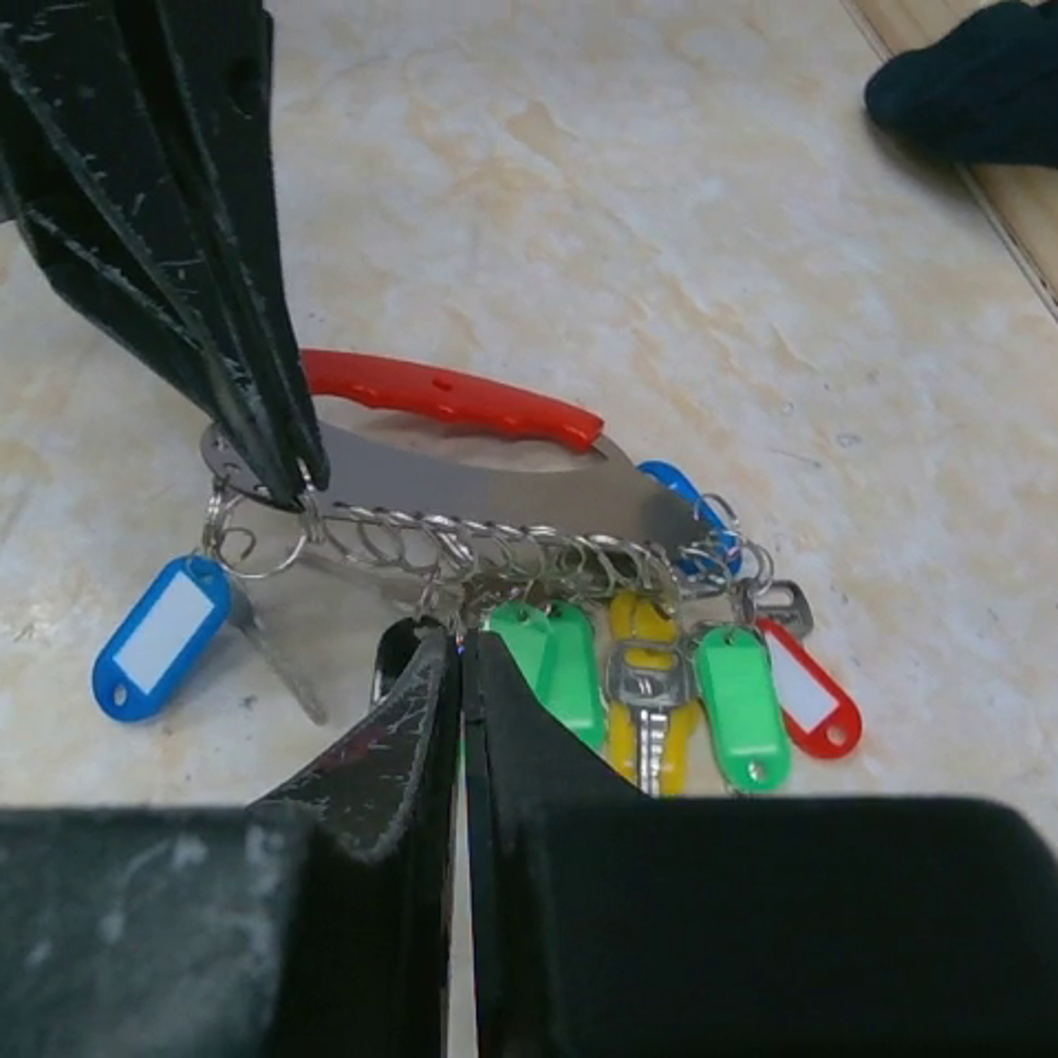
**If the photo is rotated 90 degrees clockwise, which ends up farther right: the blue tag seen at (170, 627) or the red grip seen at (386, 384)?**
the red grip

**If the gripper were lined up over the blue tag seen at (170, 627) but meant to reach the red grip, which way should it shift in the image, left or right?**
right

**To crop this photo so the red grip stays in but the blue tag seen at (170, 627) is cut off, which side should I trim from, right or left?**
left

